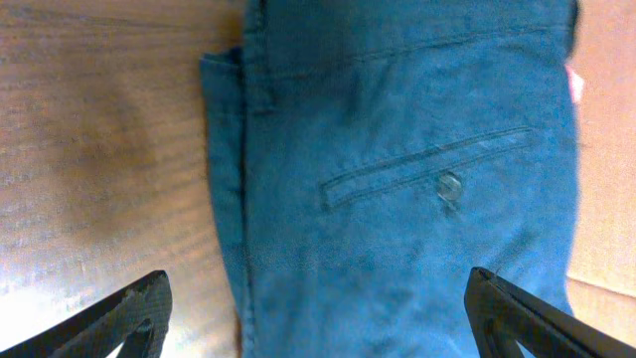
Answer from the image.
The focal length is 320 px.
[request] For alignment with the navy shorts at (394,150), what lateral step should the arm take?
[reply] I'd say 4.2 centimetres right.
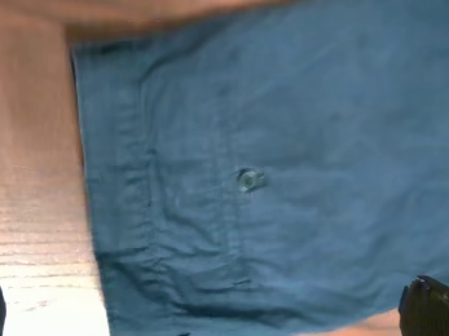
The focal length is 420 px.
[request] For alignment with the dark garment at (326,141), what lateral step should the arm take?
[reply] I'd say 9.5 centimetres right.
